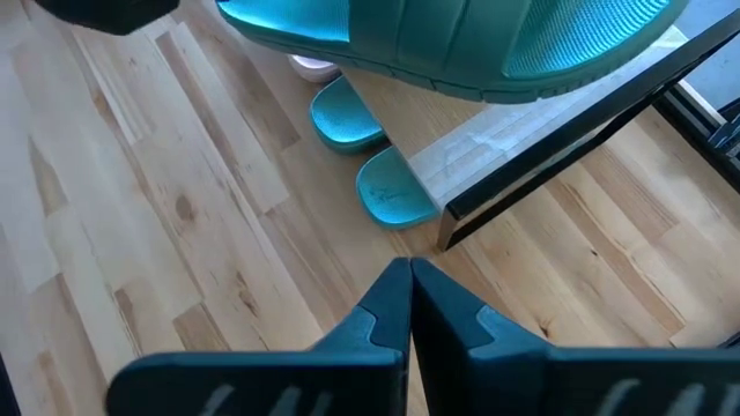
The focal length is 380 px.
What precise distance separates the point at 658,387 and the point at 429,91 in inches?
9.43

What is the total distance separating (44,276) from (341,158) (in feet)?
1.190

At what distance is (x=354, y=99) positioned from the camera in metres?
0.390

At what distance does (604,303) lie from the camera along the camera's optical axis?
0.350m

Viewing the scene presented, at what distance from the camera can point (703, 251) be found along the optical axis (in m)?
0.350

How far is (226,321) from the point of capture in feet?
1.269

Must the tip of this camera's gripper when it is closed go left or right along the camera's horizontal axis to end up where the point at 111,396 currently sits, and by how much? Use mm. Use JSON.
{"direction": "left", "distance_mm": 37}

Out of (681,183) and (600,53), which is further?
(681,183)

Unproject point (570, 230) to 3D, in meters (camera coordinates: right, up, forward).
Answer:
(0.189, -0.021, 0.368)

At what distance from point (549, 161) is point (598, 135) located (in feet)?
0.634

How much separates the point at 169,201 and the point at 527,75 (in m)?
0.406

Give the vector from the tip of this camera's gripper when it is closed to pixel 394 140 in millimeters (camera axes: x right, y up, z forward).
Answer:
(1, 64, 141)

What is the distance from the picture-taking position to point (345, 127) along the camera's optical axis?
1.258ft

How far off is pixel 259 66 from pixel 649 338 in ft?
1.625

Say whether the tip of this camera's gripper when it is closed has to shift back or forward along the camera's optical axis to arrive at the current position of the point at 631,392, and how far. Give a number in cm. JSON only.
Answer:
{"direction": "back", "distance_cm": 7.3}

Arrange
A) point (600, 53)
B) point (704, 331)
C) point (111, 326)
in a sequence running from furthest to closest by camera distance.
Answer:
point (111, 326) > point (704, 331) > point (600, 53)

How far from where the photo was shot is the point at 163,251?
1.351ft

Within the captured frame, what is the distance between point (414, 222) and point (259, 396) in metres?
0.336

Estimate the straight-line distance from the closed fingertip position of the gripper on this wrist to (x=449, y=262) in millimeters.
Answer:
274

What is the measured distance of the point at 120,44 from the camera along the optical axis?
48.1 cm

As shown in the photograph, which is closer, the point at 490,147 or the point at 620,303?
the point at 490,147

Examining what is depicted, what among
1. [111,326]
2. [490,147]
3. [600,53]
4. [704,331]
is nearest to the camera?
[600,53]

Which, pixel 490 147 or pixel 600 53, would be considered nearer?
pixel 600 53

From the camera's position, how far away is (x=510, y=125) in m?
0.243

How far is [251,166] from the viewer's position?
1.382ft

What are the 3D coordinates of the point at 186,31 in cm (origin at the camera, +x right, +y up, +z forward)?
(-24.1, 22.5, 47.2)

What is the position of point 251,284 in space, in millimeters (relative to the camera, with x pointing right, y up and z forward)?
(-131, -79, 393)
